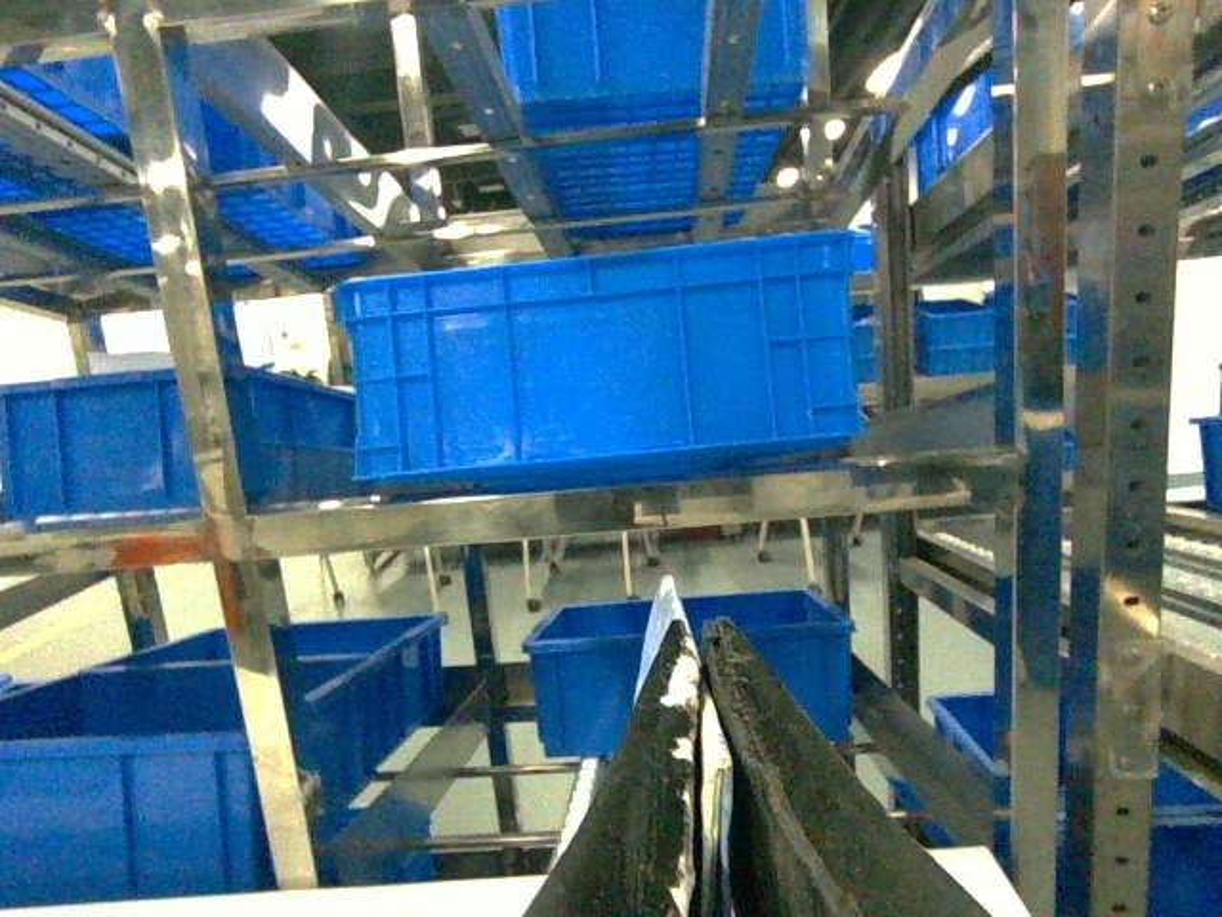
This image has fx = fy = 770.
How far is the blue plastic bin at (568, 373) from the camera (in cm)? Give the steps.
Physical size ≈ 39.6 cm
Opposite edges: (358, 395), (848, 345)
Size in the image = √((848 - 358)² + (395 - 345)²) = 493 px
Distance = focal length × physical size / size in the image = 770 × 39.6 / 493 = 61.8 cm
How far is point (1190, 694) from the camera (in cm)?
64.9
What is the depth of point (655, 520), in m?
0.614
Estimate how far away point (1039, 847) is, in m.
0.679
